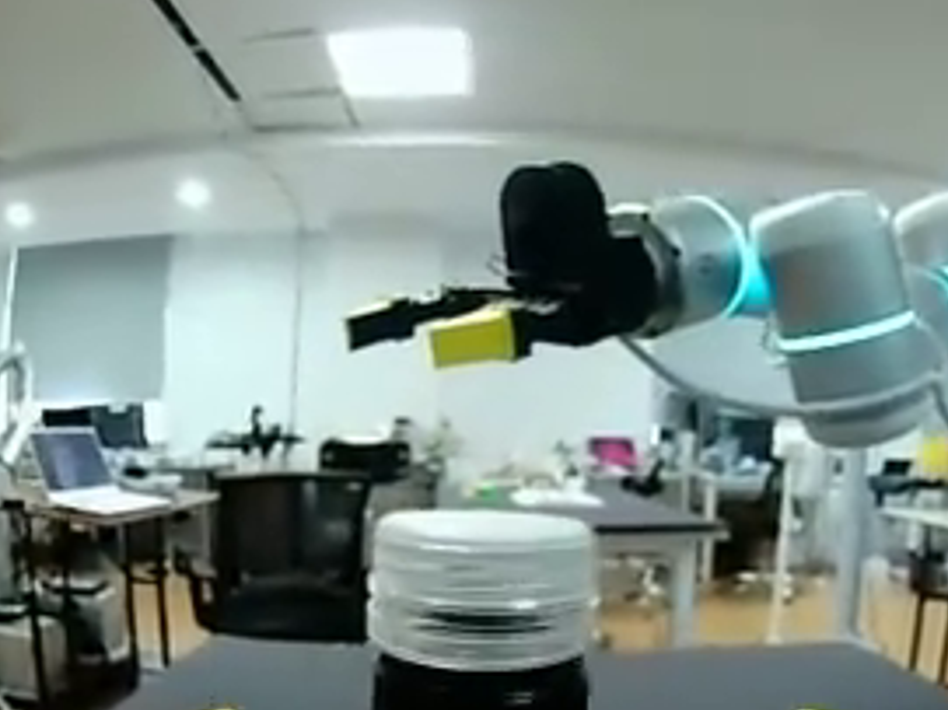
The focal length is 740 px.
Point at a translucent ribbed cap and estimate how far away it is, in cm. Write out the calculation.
Position in the image: (470, 589)
Edges: (372, 591), (596, 591)
Apparent span = 596 - 372 = 224 px
Real span ≈ 3.7 cm
Depth = focal length × real span / apparent span = 740 × 3.7 / 224 = 12.2 cm
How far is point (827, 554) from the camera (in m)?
4.112
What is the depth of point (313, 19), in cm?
211.7
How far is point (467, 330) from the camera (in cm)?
35.2
